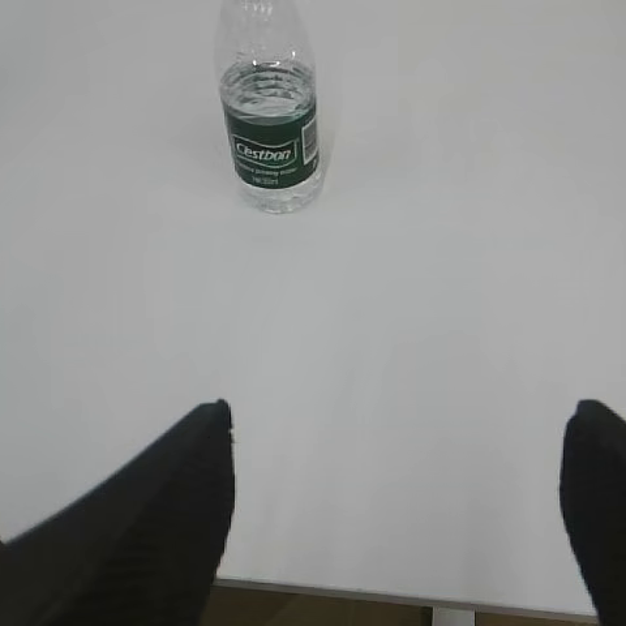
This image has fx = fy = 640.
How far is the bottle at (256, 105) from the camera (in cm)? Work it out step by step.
Real span ≈ 5.8 cm
Opposite edges: (223, 112), (316, 94)
Apparent span = √((316 − 223)² + (112 − 94)²) = 95 px
Distance = focal length × real span ÷ apparent span = 640 × 5.8 ÷ 95 = 39.1 cm
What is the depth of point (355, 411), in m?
0.37
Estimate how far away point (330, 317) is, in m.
0.41
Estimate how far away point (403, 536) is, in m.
0.33
